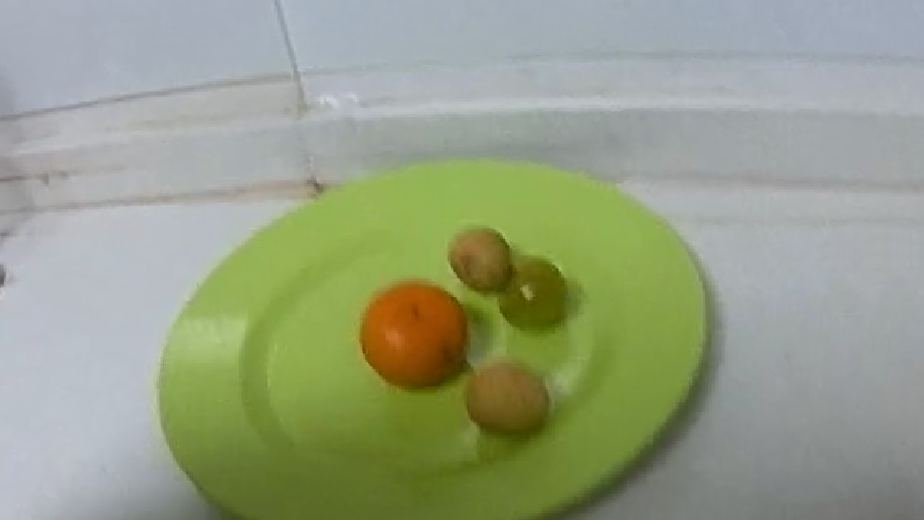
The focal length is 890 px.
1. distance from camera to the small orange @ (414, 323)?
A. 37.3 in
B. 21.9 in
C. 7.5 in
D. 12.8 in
D. 12.8 in
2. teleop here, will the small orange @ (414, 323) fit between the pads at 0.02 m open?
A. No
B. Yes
A. No
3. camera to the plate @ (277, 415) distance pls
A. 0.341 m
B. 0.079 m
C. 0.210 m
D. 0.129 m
A. 0.341 m
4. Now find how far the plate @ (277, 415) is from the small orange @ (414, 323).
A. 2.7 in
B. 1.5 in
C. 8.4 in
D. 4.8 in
A. 2.7 in
